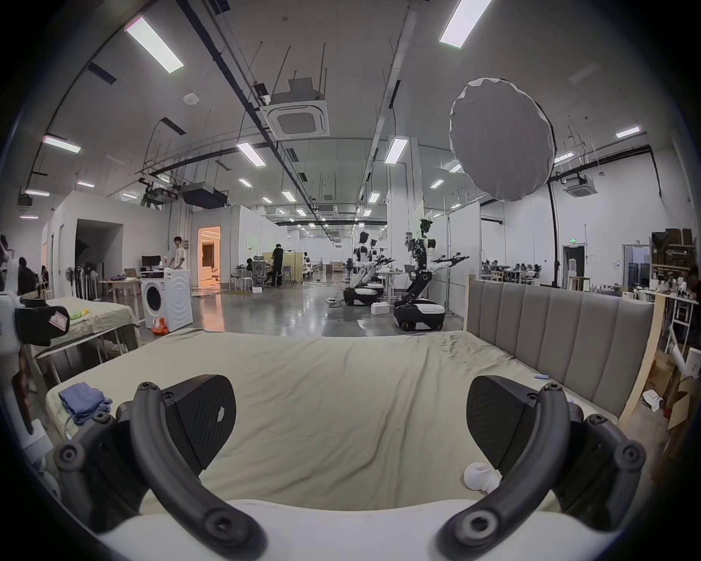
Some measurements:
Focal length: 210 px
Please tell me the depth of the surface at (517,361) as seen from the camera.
I'd say 70.4 centimetres.
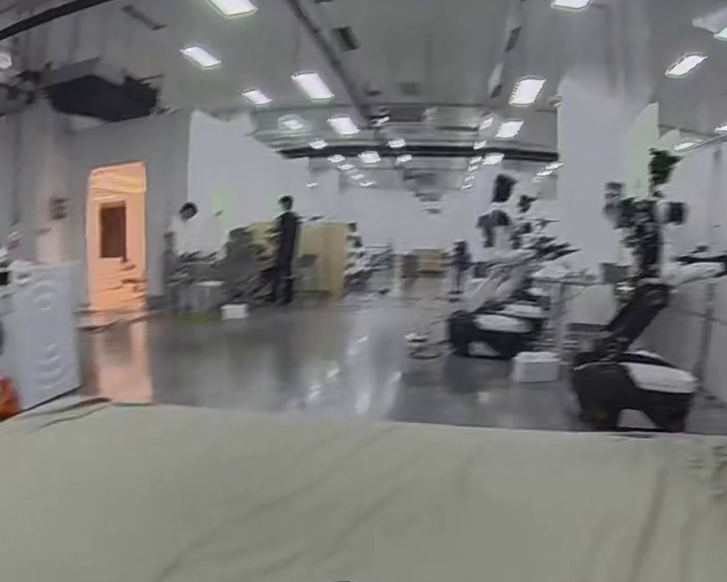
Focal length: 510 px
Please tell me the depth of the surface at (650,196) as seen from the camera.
I'd say 252.4 centimetres.
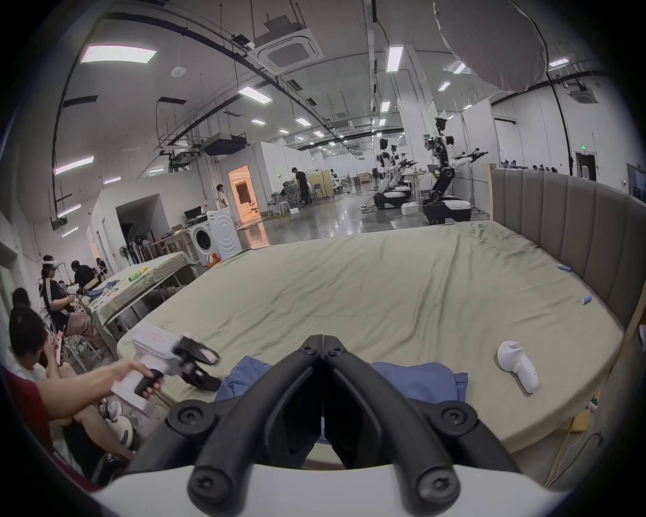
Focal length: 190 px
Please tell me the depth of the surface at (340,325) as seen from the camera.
I'd say 48.3 centimetres.
